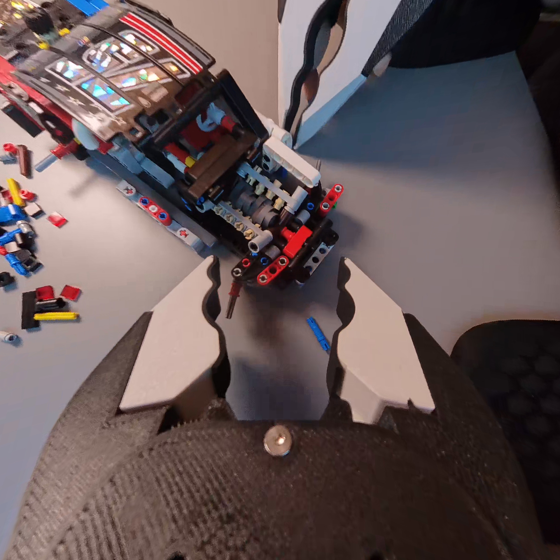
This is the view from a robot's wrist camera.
Input: How far back from the lens is the surface at (215,204)? Report lengths in cm. Tell me briefly.
Output: 13.7 cm or so.
Input: What distance separates the surface at (543,2) from the camera? Report lengths in cm. Tell me briefly.
Output: Estimated at 21.7 cm.
Input: Estimate how far from the lens the surface at (491,399) is. Report lengths in cm. Answer in a sentence.
Output: It's roughly 14.5 cm from the lens.
Input: Distance of the surface at (543,2) relative to the surface at (215,204)? Report lengths in cm. Tell me briefly.
Output: Looks like 36.2 cm.
Input: From the camera, how far is the surface at (479,555)? Report lengths in cm. Tell me briefly.
Output: Roughly 3.7 cm from the viewpoint.
Input: Depth to the surface at (168,59), please. Report lengths in cm. Answer in a sentence.
Output: The surface at (168,59) sits about 11.9 cm away.
